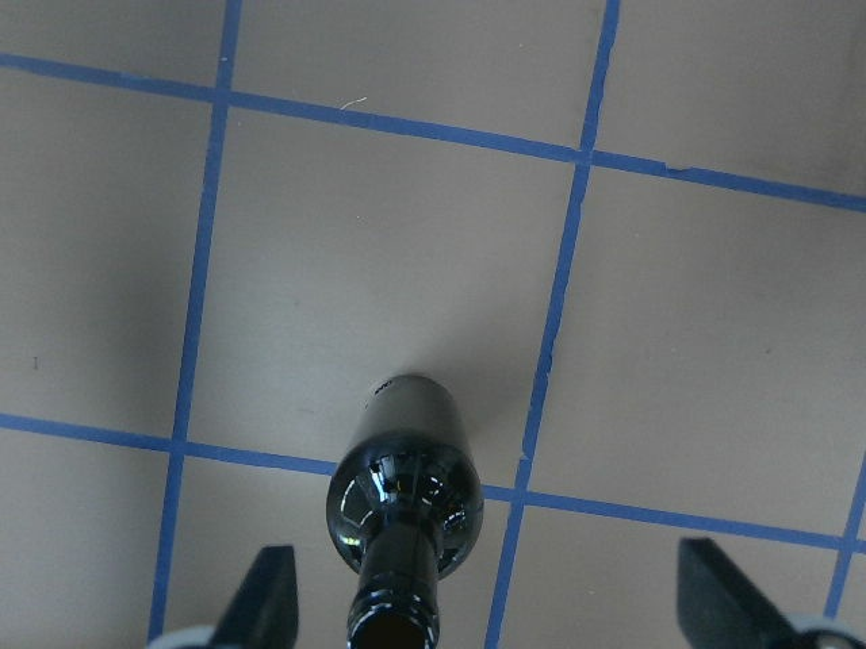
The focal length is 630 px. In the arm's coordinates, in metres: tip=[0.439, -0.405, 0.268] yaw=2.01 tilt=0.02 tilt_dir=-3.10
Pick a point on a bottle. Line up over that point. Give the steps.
Bottle: at (403, 494)
Where the gripper would land: (451, 380)
Error right in the image ≈ -0.025 m
Error up in the image ≈ -0.020 m
Image right, in the arm's axes = (cos(yaw), sin(yaw)) = (cos(2.01), sin(2.01)) = (-0.425, 0.905)
Image up, in the arm's axes = (-sin(yaw), cos(yaw)) = (-0.905, -0.425)
Move = error right × image right + error up × image up = -0.025 × (-0.425, 0.905) + (-0.020) × (-0.905, -0.425) = (0.029, -0.014) m
Target = tip + move = (0.439, -0.405) + (0.029, -0.014) = (0.468, -0.419) m
Length of the move = √(0.029² + (-0.014)²) = 0.032 m
Already lined up (within 0.02 m)? 0.032 ≥ 0.02, so no
